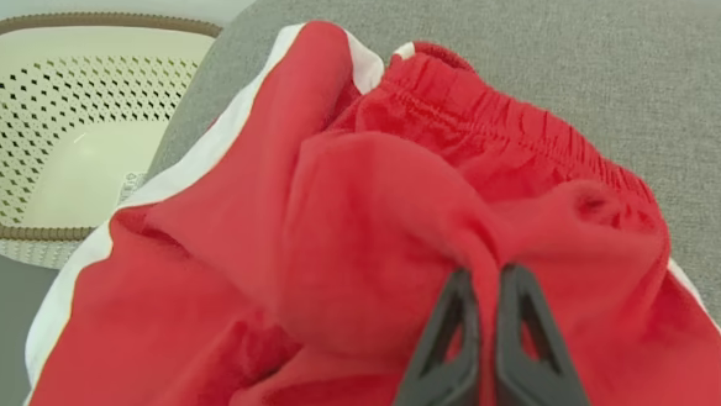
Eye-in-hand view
> Tell me the distance from the camera to the spot at (619, 10). Roughly is fine.
302 millimetres
> Determine the distance from the spot at (619, 10) to the cream perforated basket seen at (47, 109). Roughly is fine.
587 millimetres
> How far does the camera sit from the spot at (712, 159)? Roughly is fine.
236 millimetres
> So how far away from us is the cream perforated basket seen at (47, 109) in this picture? Roughly is fine.
679 millimetres
> What is the distance between the camera and the spot at (31, 270)? Roughly is fine.
689 millimetres
